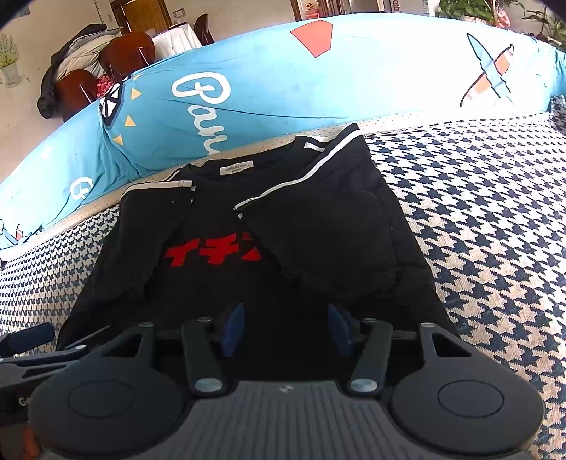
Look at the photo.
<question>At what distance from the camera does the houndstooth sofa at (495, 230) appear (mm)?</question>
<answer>186 millimeters</answer>
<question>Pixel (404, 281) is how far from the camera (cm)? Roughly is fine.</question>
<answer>17 centimeters</answer>
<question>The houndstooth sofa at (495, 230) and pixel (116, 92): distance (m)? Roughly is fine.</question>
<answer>0.54 meters</answer>
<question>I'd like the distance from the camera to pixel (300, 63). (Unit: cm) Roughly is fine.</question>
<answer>30 centimeters</answer>
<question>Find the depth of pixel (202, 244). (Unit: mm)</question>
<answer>249 millimeters</answer>
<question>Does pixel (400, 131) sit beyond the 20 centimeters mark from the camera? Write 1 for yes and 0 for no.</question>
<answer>1</answer>
